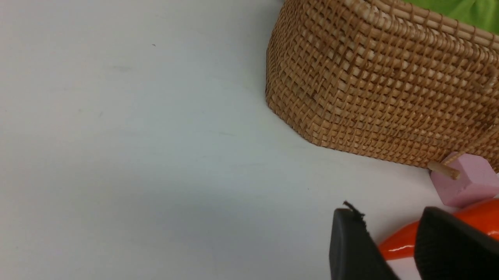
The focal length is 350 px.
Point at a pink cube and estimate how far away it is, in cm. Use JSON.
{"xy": [461, 191], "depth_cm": 29.4}
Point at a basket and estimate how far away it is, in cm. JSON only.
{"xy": [382, 88], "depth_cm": 26.7}
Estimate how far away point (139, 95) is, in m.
0.291
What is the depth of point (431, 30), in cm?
24.0
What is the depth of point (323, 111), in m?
0.286
